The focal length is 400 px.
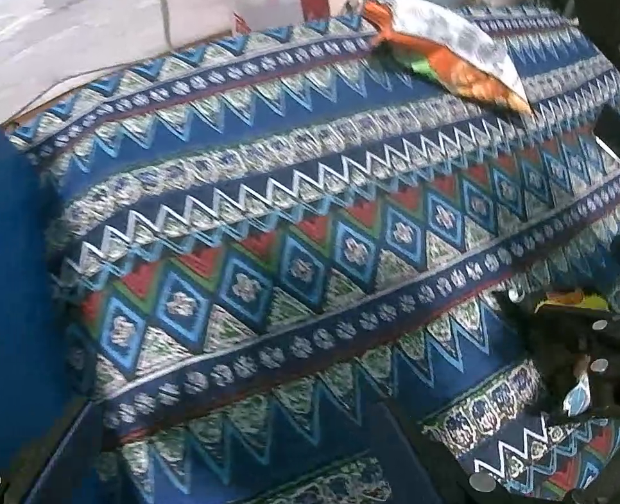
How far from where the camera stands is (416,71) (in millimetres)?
315

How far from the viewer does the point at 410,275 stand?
0.236m

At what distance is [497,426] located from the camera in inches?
7.49

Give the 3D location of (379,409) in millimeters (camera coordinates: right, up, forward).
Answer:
(21, -44, 106)

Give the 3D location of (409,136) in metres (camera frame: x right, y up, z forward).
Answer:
(0.078, 0.087, 0.284)

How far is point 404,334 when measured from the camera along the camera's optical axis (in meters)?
0.217

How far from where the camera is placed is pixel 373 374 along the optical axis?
0.665 ft

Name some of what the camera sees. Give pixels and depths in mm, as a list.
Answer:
- patterned cloth [301, 260]: 227 mm
- orange-and-white chip bag [448, 48]: 272 mm

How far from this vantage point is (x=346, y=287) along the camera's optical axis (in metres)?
0.225

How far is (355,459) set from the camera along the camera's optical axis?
0.583 feet

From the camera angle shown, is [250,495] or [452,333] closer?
[250,495]

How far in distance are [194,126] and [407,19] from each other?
7.07 inches

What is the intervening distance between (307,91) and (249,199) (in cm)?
10.9

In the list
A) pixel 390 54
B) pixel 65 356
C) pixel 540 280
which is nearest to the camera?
pixel 65 356

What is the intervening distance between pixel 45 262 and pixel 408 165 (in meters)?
0.253

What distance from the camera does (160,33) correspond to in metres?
0.744

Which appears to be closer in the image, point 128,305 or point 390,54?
point 128,305

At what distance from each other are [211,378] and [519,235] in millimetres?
231
